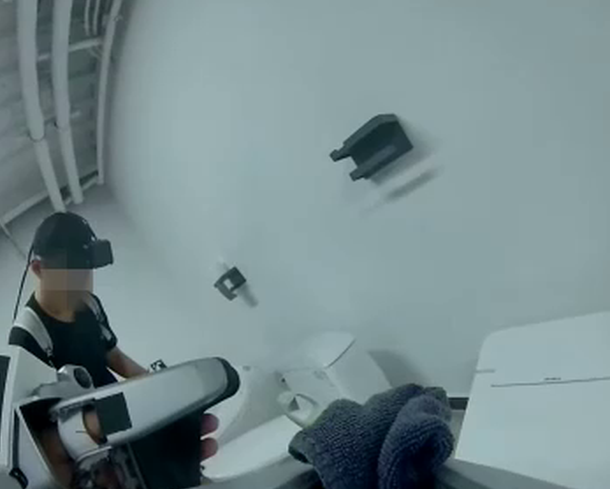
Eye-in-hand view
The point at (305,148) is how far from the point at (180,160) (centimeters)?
84.3 cm
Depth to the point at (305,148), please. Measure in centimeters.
87.6 cm
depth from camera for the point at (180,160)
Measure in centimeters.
141.4 cm
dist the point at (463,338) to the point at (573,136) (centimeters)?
68.4 cm
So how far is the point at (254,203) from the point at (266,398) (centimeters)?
126.8 cm
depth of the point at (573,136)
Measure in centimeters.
37.9 cm
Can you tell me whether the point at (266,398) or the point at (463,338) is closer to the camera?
the point at (463,338)
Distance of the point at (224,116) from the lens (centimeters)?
105.8 cm
